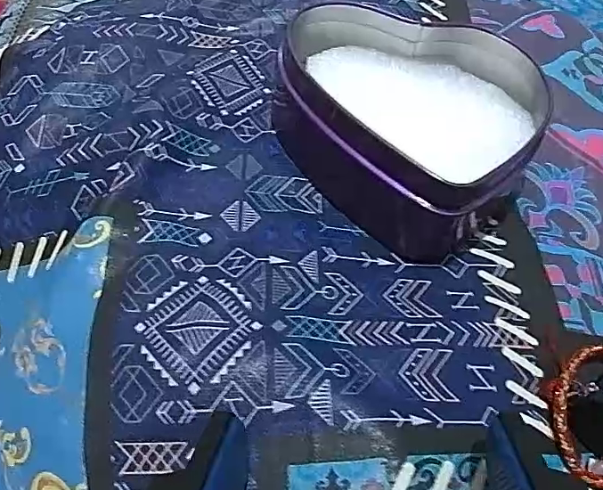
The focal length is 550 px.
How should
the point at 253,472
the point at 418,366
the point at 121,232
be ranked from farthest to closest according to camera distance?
1. the point at 121,232
2. the point at 418,366
3. the point at 253,472

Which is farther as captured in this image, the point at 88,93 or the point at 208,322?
the point at 88,93

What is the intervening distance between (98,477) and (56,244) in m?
0.08

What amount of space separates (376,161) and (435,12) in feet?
0.45

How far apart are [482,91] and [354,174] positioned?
73mm

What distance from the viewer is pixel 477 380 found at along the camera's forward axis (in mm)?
140

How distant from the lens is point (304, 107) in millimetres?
171

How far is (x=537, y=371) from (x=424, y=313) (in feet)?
0.12

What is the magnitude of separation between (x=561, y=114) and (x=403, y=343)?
149 mm

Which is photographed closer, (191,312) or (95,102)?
(191,312)

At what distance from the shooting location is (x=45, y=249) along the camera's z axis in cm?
16.9

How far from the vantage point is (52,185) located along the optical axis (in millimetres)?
178

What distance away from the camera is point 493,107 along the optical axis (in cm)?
19.2

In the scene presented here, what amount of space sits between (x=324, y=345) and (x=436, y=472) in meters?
0.04

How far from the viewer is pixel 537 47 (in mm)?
243

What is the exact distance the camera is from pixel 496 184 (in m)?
0.16

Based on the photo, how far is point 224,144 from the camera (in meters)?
0.19

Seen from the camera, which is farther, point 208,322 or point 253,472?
point 208,322

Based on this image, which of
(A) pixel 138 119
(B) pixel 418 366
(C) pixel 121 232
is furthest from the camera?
(A) pixel 138 119

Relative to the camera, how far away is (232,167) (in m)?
0.18

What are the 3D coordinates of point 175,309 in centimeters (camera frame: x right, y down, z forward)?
(-3.4, 1.7, 14.5)

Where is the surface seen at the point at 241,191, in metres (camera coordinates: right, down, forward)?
(-0.020, -0.017, 0.178)

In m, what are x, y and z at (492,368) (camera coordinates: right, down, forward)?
(0.053, 0.034, 0.143)
